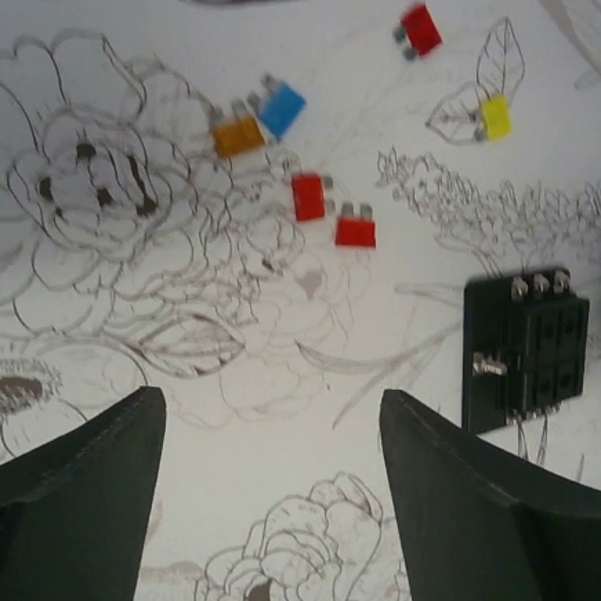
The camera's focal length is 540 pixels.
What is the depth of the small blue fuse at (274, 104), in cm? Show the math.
Physical span: about 1.9 cm
Edge pixels: (261, 121), (290, 86)
Span in the image = sqrt((290 - 261)^2 + (121 - 86)^2) = 45 px
Distance from the camera = focal length * physical span / span in the image = 540 * 1.9 / 45 = 22.8 cm
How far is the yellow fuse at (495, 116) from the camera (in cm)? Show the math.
Physical span: about 1.9 cm
Edge pixels: (491, 98), (501, 137)
Span in the image = sqrt((501 - 491)^2 + (137 - 98)^2) = 40 px
Distance from the camera = focal length * physical span / span in the image = 540 * 1.9 / 40 = 25.6 cm
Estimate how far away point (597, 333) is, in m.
0.325
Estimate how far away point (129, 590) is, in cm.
11.6
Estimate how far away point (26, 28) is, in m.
0.178
